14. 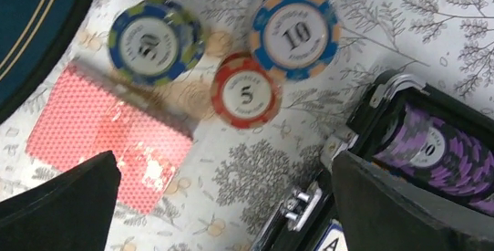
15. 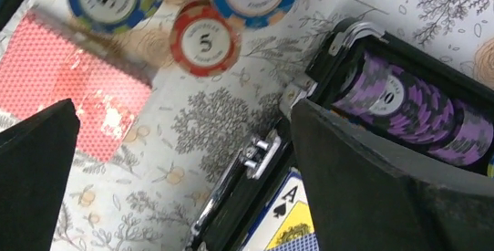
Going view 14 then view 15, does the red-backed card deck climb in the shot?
yes
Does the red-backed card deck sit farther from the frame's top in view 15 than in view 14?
no
